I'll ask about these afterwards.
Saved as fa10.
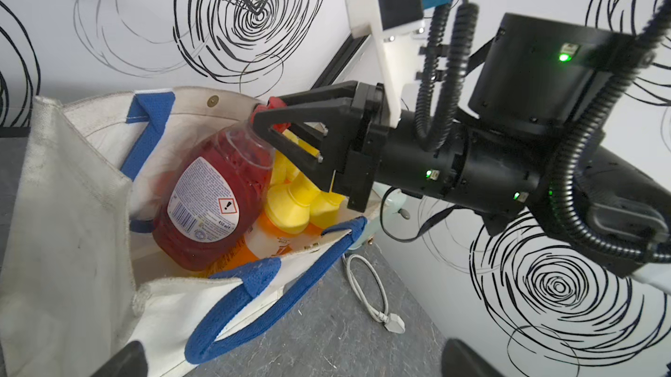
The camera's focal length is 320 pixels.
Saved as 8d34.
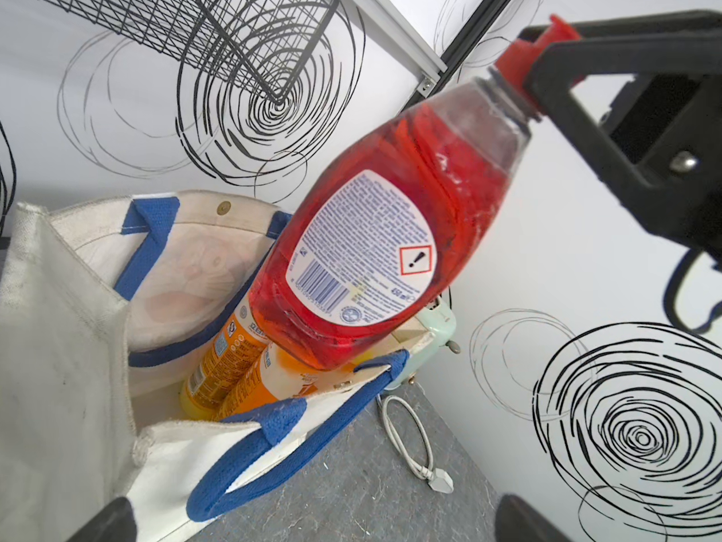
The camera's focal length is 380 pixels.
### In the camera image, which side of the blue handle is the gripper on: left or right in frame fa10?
Right

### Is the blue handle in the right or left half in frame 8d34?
Left

